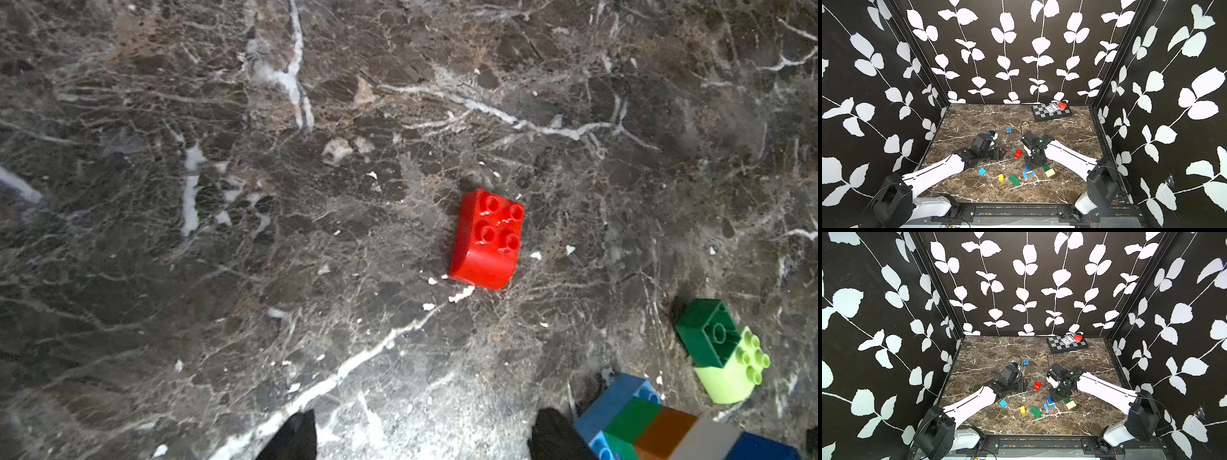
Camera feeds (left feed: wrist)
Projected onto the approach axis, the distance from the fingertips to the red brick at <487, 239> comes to 11.3 cm.
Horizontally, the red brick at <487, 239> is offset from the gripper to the right.
